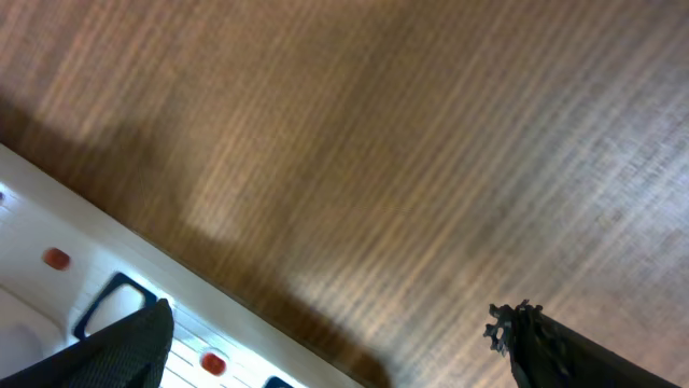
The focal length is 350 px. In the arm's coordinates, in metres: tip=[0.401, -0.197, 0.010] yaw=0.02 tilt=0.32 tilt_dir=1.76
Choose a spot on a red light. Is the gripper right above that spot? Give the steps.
Red light: pixel (211, 361)
Where the gripper would land: (344, 292)
Offset right in the picture ≈ -0.037 m
Offset up in the picture ≈ -0.014 m
Picture right, in the arm's axes = (cos(yaw), sin(yaw)) = (cos(0.02), sin(0.02)) = (1.000, 0.020)
Picture up, in the arm's axes = (-sin(yaw), cos(yaw)) = (-0.020, 1.000)
Move = offset right · picture right + offset up · picture up = -0.037 · (1.000, 0.020) + (-0.014) · (-0.020, 1.000) = (-0.037, -0.015) m
Goal = tip + move = (0.401, -0.197) + (-0.037, -0.015) = (0.364, -0.212) m
Distance to move = √((-0.037)² + (-0.015)²) = 0.040 m
Lined up (within 0.02 m)? 0.040 ≥ 0.02, so no
